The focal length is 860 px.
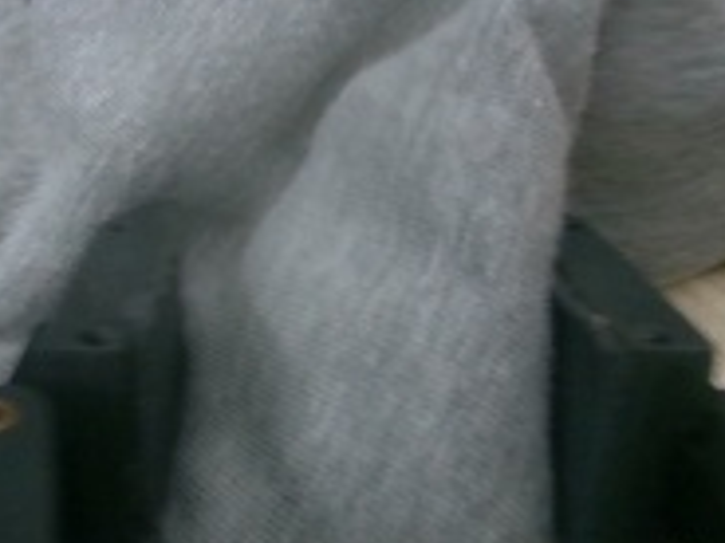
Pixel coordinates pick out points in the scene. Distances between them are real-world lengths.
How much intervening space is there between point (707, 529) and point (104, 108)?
0.222 ft

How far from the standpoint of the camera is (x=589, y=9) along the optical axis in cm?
8.4

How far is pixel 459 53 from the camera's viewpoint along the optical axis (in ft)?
0.273

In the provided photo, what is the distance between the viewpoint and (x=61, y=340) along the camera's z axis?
0.068 m

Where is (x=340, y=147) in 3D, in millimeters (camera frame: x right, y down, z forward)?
(-2, -13, 87)

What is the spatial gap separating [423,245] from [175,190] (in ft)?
0.090

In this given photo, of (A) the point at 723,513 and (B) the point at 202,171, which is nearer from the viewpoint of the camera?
(A) the point at 723,513

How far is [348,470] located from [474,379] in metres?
0.013

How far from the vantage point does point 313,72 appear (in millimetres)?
90

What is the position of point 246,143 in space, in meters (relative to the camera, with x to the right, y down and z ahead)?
(-0.012, -0.014, 0.089)

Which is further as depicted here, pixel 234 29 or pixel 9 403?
pixel 234 29

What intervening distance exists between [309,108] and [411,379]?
0.032m

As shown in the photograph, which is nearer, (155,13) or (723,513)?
(723,513)

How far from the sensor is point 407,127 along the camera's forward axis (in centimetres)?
8.3

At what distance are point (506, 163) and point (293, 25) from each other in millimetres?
27

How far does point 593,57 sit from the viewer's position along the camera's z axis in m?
0.089

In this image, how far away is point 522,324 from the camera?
7.9 cm

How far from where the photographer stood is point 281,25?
0.088m

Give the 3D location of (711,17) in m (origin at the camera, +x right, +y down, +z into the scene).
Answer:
(0.034, -0.025, 0.087)

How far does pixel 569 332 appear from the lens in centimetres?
7.8
